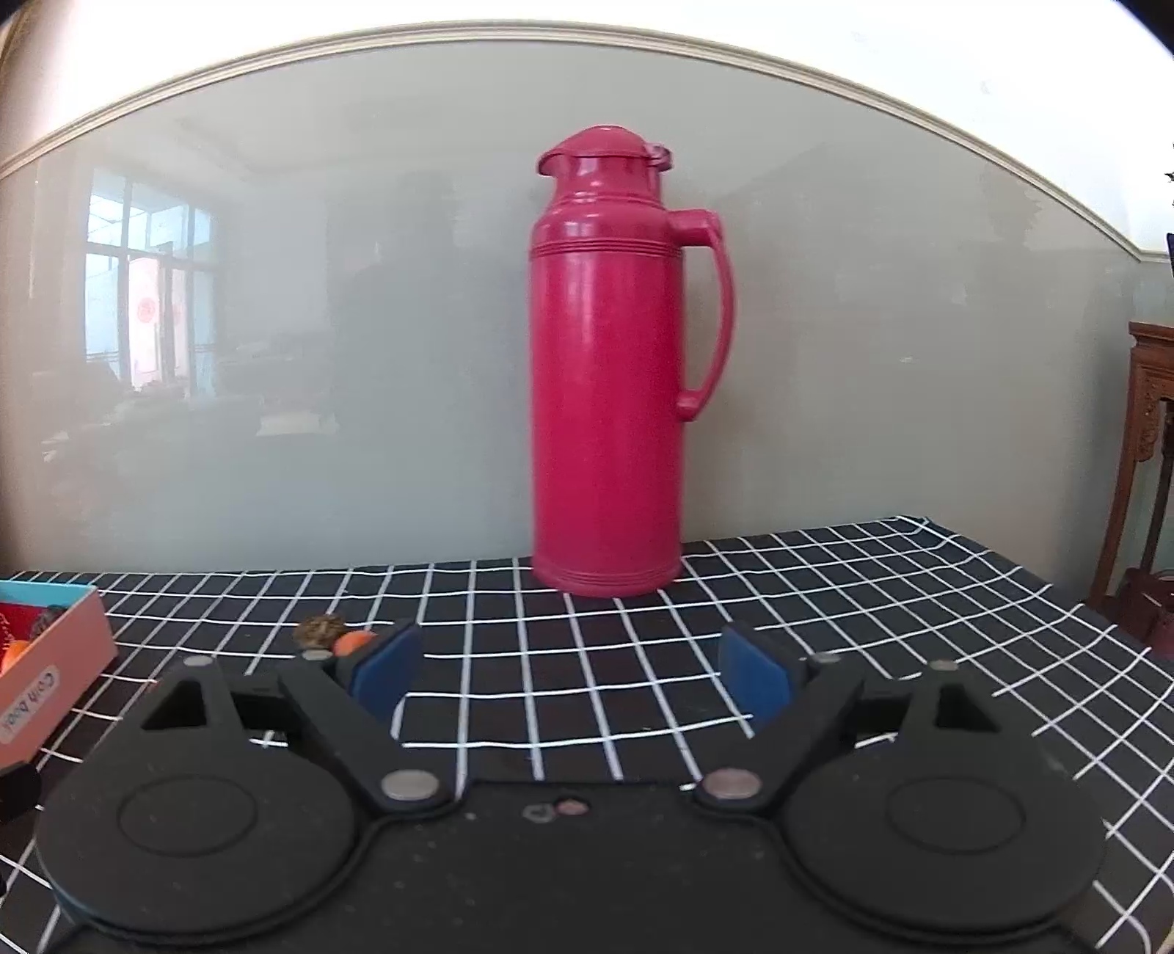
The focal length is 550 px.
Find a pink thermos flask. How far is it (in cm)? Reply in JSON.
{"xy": [613, 402], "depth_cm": 41.5}
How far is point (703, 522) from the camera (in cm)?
58.1
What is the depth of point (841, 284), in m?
0.539
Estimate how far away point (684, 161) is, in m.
0.479
